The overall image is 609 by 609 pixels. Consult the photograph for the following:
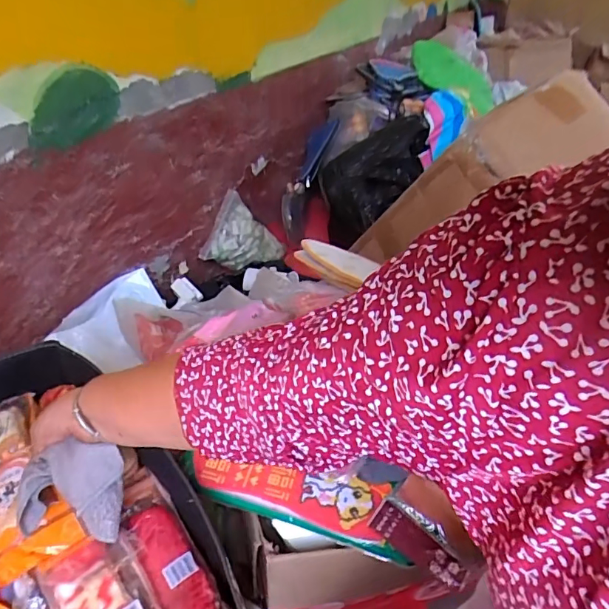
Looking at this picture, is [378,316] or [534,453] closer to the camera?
[534,453]

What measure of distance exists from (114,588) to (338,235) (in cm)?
103.8

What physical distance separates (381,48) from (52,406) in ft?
6.84

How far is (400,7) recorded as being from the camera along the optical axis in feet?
6.98

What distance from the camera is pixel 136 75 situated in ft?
3.18

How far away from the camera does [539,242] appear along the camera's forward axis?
19.1 cm

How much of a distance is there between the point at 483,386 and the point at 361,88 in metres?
1.73

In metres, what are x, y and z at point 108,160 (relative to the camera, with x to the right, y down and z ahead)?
(-0.394, -0.289, 0.969)

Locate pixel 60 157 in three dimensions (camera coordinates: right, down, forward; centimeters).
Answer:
(-44.4, -26.7, 87.8)

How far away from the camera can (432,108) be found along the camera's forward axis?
4.667ft

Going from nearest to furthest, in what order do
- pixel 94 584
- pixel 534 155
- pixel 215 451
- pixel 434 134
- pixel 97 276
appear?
pixel 215 451 < pixel 94 584 < pixel 534 155 < pixel 97 276 < pixel 434 134

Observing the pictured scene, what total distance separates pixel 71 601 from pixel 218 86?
113.5 centimetres

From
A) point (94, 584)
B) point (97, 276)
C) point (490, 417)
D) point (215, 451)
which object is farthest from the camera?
point (97, 276)

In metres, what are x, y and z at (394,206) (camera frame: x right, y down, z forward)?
(0.146, -0.159, 0.783)

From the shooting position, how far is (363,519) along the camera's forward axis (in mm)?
515

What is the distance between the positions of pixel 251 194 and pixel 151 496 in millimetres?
1070

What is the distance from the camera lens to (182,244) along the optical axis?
4.110 feet

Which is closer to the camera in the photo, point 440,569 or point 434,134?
point 440,569

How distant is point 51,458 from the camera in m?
0.49

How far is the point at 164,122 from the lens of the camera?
1077 mm

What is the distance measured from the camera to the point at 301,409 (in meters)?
0.32

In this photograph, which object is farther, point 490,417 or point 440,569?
point 440,569

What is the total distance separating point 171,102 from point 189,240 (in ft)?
1.11
